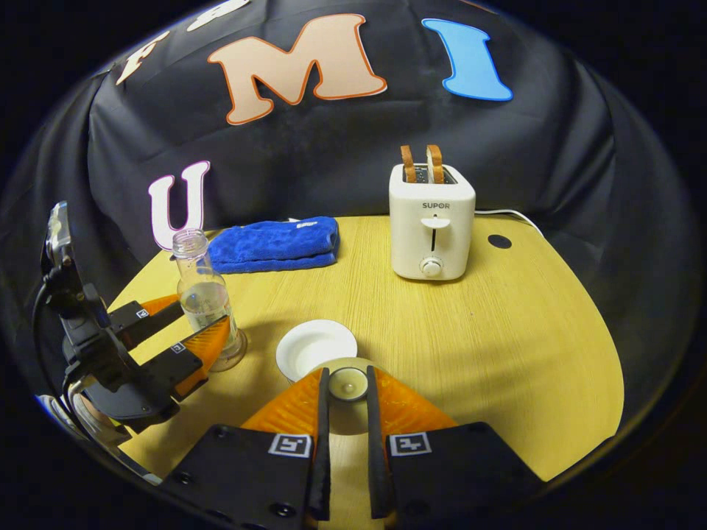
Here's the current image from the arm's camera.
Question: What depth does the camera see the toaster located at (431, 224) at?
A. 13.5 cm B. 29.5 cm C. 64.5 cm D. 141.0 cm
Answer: B

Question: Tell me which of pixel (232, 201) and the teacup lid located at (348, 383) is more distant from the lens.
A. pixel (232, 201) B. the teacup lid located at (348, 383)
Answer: A

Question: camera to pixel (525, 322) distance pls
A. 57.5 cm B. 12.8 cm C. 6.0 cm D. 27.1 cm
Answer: D

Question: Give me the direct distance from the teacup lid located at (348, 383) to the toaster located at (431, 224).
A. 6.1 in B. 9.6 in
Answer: B

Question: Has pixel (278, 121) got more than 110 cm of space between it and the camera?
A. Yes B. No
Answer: B

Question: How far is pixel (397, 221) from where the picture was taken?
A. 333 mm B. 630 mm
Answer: A

